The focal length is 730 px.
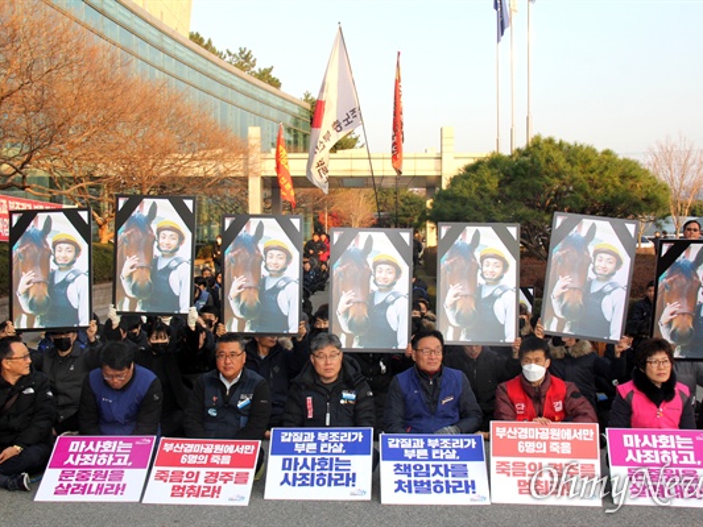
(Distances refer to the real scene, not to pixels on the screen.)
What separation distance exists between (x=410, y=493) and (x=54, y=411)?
2.99 meters

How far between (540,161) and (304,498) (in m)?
14.0

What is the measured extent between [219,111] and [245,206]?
8823mm

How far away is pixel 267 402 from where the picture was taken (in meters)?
5.74

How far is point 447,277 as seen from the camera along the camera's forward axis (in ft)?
22.5

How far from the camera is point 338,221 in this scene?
196 feet

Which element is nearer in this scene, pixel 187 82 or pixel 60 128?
pixel 60 128

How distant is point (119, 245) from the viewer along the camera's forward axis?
22.4 ft

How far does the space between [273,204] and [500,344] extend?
33.6m

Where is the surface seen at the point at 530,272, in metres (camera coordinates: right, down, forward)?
(4.03, 0.19, 16.38)

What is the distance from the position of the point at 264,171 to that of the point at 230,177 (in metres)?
2.53

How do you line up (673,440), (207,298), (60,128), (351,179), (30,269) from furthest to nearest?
(351,179) → (60,128) → (207,298) → (30,269) → (673,440)

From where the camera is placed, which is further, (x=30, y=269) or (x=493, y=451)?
(x=30, y=269)

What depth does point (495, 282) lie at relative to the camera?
6.78 m

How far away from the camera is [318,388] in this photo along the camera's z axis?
5729 millimetres

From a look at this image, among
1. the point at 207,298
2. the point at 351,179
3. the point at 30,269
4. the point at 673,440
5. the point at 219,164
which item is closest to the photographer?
the point at 673,440

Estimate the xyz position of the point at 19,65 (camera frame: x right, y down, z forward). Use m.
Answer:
(-7.02, -4.19, 15.52)

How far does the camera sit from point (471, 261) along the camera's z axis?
6.85 metres

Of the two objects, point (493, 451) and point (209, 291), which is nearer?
point (493, 451)

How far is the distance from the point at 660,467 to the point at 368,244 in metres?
3.12

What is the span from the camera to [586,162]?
17429 millimetres

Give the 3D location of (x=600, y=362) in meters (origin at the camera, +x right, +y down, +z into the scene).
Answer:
(2.40, 0.96, 7.02)

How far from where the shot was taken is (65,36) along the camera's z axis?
55.8ft
